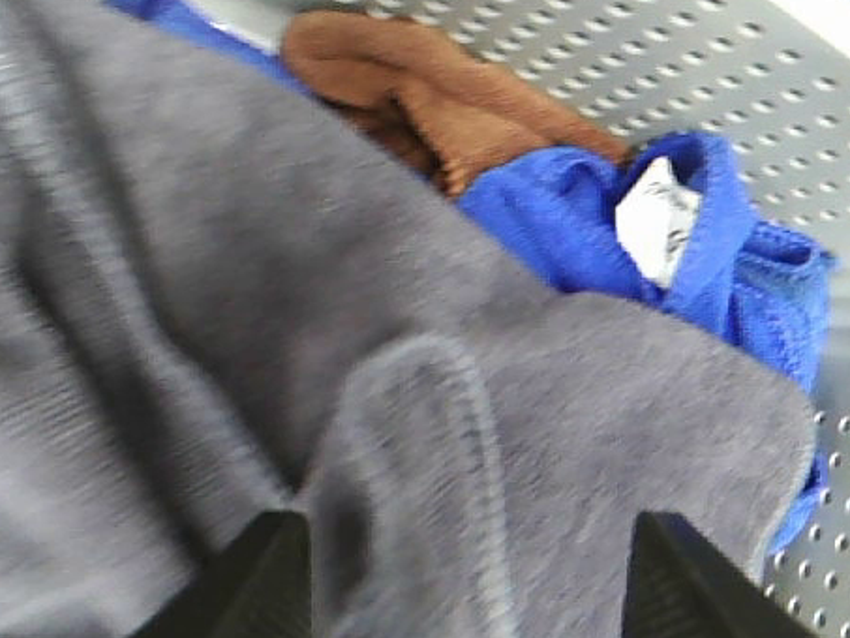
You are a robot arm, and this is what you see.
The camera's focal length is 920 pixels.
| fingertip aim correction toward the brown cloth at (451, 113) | 0.1 inches left, 1.6 inches up |
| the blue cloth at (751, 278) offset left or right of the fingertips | 3.3 inches right |
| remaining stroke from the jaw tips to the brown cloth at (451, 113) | 5.9 inches |
